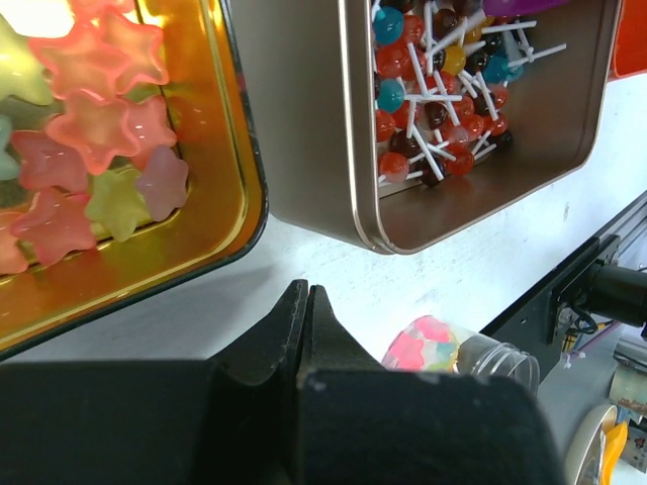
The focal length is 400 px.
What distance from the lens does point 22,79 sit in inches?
3.90

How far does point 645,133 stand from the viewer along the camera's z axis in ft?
1.66

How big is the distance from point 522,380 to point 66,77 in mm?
251

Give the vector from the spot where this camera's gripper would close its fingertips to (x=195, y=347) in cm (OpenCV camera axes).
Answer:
(-4.3, 2.1, 0.3)

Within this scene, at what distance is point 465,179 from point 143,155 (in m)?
0.16

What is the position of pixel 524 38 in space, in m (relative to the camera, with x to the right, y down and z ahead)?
(0.114, -0.117, 0.220)

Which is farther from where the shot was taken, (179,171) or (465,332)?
(465,332)

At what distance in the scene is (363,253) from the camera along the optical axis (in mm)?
203

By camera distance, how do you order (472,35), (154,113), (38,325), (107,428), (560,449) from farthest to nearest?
1. (560,449)
2. (472,35)
3. (154,113)
4. (38,325)
5. (107,428)

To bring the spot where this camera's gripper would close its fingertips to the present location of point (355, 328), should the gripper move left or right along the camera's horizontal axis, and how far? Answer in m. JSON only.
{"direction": "right", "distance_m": 0.023}

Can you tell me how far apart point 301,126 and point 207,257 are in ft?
0.16

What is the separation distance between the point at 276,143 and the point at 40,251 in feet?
0.25

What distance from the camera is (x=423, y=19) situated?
0.18m

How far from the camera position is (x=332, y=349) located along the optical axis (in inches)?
3.33

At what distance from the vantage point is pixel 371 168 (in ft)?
0.35

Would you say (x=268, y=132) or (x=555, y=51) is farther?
(x=555, y=51)

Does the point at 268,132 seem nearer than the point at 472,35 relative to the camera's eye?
Yes

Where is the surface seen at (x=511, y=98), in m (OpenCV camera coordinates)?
(0.114, -0.089, 0.236)

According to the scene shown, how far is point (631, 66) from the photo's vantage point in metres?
0.24

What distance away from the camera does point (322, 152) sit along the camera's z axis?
116mm

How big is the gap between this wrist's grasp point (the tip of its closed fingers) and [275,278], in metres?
0.03

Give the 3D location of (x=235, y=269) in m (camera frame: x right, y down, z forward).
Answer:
(-0.034, 0.009, 0.156)

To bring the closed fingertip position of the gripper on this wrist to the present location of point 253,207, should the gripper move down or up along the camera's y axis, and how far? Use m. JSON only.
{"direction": "up", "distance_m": 0.027}

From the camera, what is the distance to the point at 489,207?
0.17 meters

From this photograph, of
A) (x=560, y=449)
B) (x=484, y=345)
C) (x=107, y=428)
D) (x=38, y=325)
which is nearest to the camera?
(x=107, y=428)

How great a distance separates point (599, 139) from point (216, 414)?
0.48 m

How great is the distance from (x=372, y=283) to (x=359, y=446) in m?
0.19
